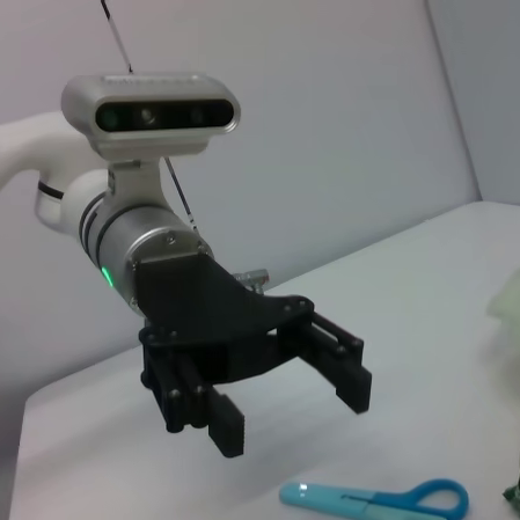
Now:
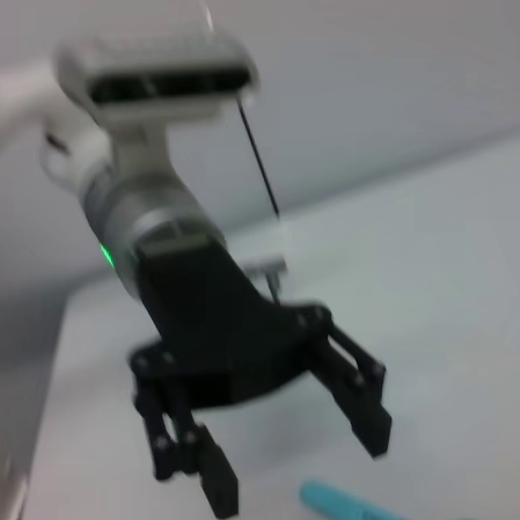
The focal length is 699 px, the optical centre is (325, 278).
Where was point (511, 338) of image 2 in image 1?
[456, 353]
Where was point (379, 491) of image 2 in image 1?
[353, 479]
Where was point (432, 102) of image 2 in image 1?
[362, 195]
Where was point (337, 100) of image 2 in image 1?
[278, 197]
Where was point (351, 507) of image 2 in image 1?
[329, 492]
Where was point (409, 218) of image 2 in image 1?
[353, 287]
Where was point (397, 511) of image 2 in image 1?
[372, 490]
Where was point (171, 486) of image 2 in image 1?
[153, 516]
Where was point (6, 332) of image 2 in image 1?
out of view
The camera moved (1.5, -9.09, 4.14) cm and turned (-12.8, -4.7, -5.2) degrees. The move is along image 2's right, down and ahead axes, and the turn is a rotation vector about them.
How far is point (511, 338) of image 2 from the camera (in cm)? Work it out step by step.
Same point in image 1: (456, 353)
Lens distortion: small
With the camera's turn undone = (456, 353) rotated by (12.8, 4.7, 5.2) degrees = (516, 211)
Parallax in y = 211 − 338 = -127 px
Pixels from centre = 211 − 278 = -67 px
Depth = (focal length × move down − pixels from centre × move ahead) / parallax = (699 × (-9.09) − (-67) × 4.14) / (-127) = (-6353.91 − (-277.38)) / (-127) = -6076.53 / (-127) = 47.8 cm
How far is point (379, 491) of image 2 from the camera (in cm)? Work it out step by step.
Same point in image 1: (353, 479)
Lens distortion: small
With the camera's turn undone = (353, 479) rotated by (12.8, 4.7, 5.2) degrees = (398, 323)
Parallax in y = 323 − 491 = -168 px
Pixels from centre = 323 − 278 = 45 px
Depth = (focal length × move down − pixels from centre × move ahead) / parallax = (699 × (-9.09) − 45 × 4.14) / (-168) = (-6353.91 − 186.3) / (-168) = -6540.21 / (-168) = 38.9 cm
